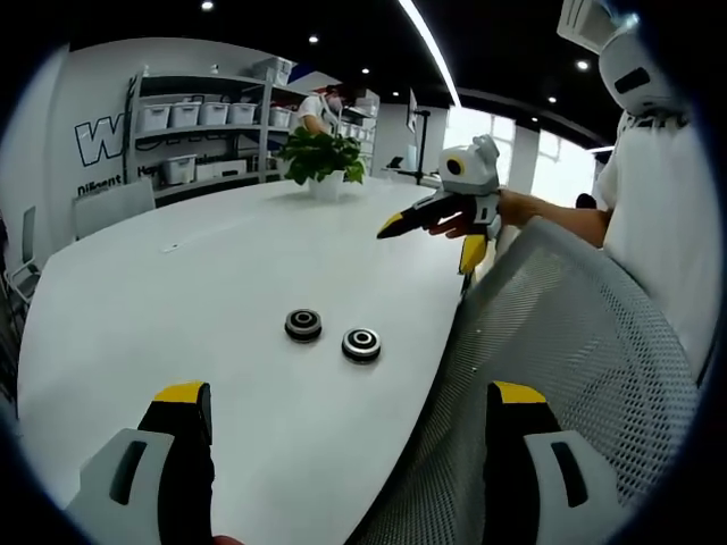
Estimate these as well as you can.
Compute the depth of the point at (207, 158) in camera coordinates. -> The camera is 211.8 cm from the point at (207, 158).
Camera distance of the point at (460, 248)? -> Roughly 60.5 cm from the viewpoint.
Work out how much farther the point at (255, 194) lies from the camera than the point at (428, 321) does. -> The point at (255, 194) is farther by 69.4 cm.
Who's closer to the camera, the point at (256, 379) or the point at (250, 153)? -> The closer one is the point at (256, 379).
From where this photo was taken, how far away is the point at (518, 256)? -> It's 28.8 cm away.
